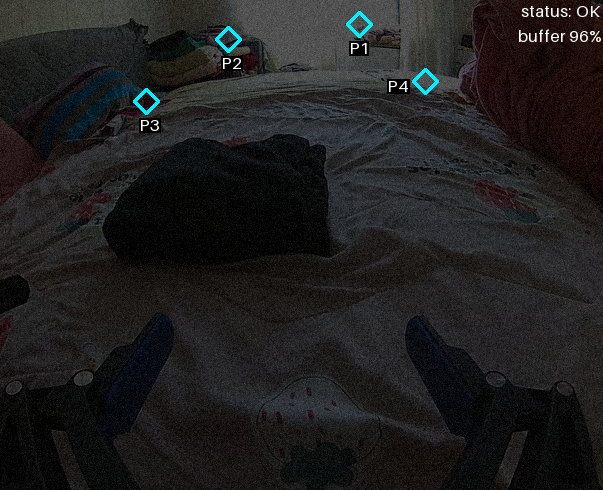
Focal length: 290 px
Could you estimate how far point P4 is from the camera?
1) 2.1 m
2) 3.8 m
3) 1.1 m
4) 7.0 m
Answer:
3
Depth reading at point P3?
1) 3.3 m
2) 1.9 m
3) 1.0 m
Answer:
3
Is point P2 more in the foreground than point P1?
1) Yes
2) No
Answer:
1
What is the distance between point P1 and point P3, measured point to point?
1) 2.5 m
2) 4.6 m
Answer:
1
